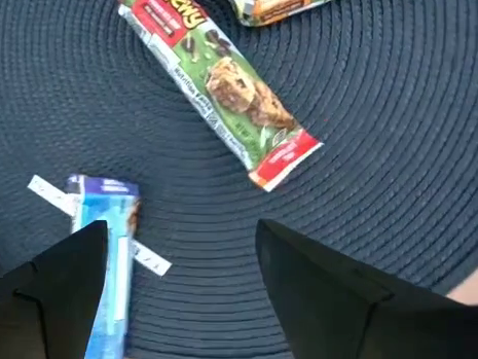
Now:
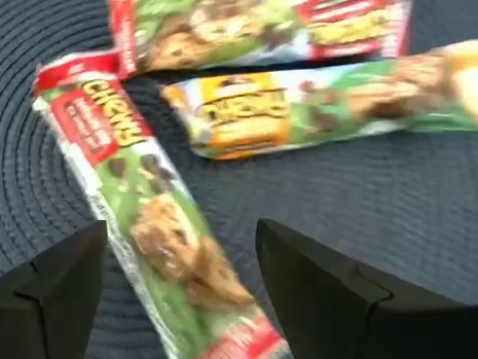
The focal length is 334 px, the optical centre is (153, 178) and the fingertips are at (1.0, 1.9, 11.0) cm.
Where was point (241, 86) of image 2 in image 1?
out of view
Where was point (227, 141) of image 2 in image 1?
[266, 9]
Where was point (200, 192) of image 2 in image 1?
[249, 54]
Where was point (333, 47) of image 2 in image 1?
out of view
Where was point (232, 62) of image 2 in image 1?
out of view
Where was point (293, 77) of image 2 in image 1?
out of view
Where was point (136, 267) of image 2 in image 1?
[213, 111]
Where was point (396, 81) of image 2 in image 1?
out of view
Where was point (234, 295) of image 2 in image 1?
[284, 118]
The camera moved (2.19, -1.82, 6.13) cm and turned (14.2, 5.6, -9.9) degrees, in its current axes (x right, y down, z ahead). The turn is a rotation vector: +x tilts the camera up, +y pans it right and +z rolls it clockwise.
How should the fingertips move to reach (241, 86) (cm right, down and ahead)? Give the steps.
Match in image 1: out of view, so can't triangulate
Depth ≈ 13.4 cm
Right of the camera = (x - centre x) * depth / focal length = (241 - 153) * 13.4 / 334 = 3.5 cm
Down from the camera = (y - centre y) * depth / focal length = (86 - 178) * 13.4 / 334 = -3.7 cm
From the fingertips = (right, down, depth) - fingertips = (3.5, -3.7, 13.4) - (1.0, 1.9, 11.0) = (2.5, -5.6, 2.4) cm
Is that point where the fingertips would close? no
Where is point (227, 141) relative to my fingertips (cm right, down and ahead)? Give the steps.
Match in image 1: (266, 9)
Lens distortion: small, but the parallax is too slight for a reliable depth
Depth ≈ 12.7 cm
Right of the camera = (x - centre x) * depth / focal length = (227 - 153) * 12.7 / 334 = 2.8 cm
Down from the camera = (y - centre y) * depth / focal length = (141 - 178) * 12.7 / 334 = -1.4 cm
From the fingertips = (right, down, depth) - fingertips = (2.8, -1.4, 12.7) - (1.0, 1.9, 11.0) = (1.8, -3.3, 1.7) cm
Is that point where the fingertips would close? no
